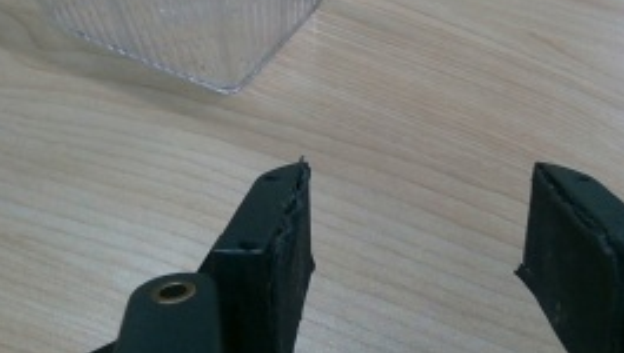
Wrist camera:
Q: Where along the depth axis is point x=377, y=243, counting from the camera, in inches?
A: approximately 6.5 inches
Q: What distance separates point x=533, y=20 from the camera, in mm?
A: approximately 236 millimetres
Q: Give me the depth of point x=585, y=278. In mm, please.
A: approximately 76 millimetres
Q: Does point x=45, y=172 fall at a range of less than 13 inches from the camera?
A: yes
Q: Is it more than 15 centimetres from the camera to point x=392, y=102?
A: yes
